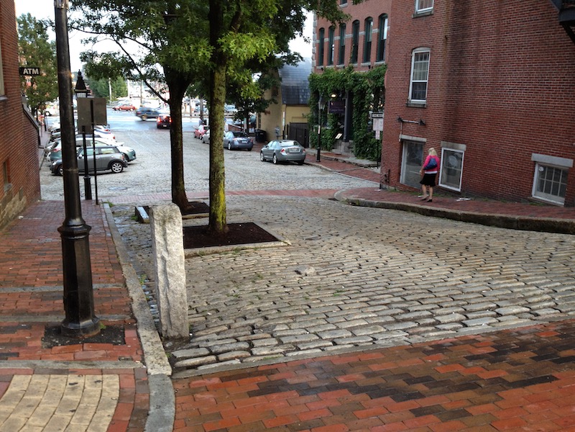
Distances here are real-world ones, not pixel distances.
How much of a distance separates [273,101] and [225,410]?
138 ft

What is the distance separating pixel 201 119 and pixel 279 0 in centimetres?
4763

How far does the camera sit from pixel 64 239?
5496 mm

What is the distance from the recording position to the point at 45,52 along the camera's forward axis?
38.5 m

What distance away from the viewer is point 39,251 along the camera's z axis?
31.0ft

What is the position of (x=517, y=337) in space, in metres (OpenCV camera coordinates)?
(2.33, 1.22, 5.59)

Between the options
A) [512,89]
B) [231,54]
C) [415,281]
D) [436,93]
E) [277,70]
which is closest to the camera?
[415,281]

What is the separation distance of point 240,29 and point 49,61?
110ft

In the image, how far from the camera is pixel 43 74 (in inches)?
1583

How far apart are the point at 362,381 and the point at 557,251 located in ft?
19.0

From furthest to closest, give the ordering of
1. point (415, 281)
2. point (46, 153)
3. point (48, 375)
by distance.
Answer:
point (46, 153) > point (415, 281) > point (48, 375)

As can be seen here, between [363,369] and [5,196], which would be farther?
[5,196]

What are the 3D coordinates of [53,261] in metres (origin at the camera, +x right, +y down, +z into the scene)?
(-3.70, 0.71, 8.76)

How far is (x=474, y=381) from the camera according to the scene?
471 cm

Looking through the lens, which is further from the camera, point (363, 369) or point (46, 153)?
point (46, 153)

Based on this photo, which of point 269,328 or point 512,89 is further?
point 512,89

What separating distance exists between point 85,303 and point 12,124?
32.3ft

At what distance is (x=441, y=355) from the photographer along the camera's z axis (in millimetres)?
5223

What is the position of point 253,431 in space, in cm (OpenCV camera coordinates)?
(-25, 157, 403)

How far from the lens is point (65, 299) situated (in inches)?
219

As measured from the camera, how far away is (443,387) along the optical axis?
182 inches

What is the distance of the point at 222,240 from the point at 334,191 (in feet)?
39.9

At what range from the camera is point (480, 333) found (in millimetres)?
5727
